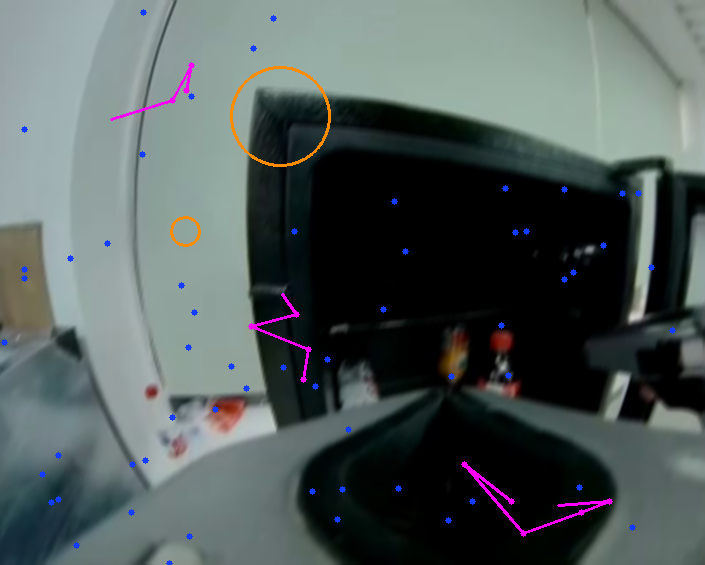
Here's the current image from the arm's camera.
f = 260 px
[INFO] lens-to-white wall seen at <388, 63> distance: 59.7 cm
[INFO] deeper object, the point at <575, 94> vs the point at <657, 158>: the point at <575, 94>
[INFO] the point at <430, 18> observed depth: 56.1 cm
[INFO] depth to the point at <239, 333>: 75.3 cm
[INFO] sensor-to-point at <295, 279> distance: 15.2 cm
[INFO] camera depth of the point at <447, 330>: 46.7 cm
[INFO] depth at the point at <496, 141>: 14.3 cm
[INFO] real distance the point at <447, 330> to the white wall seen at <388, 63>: 72.8 cm
